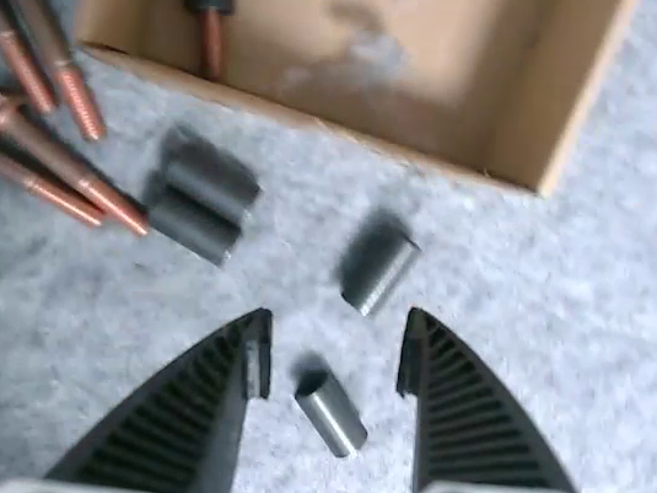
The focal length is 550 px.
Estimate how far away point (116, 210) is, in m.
0.210
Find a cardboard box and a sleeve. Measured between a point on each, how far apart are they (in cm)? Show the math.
Cardboard box: at (576, 112), depth ≈ 16.7 cm
Sleeve: at (330, 413), depth ≈ 22.7 cm
Gap across the image ≈ 13.2 cm
Depth gap = 22.7 - 16.7 = 6.0 cm
Total distance = √(gap across the image² + depth gap²) = √(13.2² + 6.0²) = 14.5 cm
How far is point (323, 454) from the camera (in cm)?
24.5
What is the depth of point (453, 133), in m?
0.215
